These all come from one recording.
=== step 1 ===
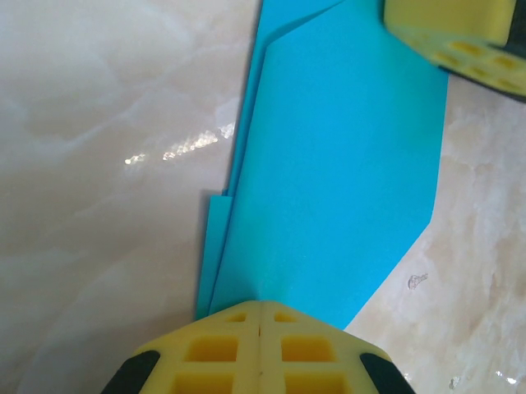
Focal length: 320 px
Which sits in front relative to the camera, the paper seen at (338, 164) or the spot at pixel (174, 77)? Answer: the spot at pixel (174, 77)
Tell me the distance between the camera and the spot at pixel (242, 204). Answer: 3.5 in
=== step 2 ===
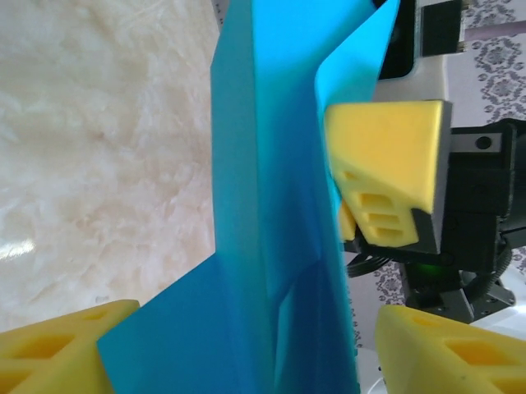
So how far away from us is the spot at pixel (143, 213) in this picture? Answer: 13.5 in
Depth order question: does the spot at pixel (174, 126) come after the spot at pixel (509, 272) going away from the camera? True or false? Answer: true
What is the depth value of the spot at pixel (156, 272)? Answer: 13.5 in
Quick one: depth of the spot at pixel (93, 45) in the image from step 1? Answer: 2.6 in
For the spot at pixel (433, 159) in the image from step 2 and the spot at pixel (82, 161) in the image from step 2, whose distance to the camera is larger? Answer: the spot at pixel (82, 161) in the image from step 2
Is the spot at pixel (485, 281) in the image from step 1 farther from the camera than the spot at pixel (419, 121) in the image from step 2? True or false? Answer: true
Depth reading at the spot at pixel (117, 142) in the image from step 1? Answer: 2.8 in
